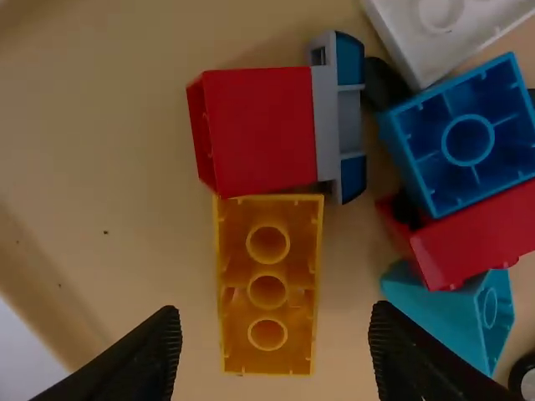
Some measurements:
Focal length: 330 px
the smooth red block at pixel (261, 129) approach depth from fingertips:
2 centimeters
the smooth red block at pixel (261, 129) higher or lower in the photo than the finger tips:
higher
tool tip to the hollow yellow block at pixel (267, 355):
3 centimeters
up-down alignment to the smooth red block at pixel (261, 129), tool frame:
5 centimeters up
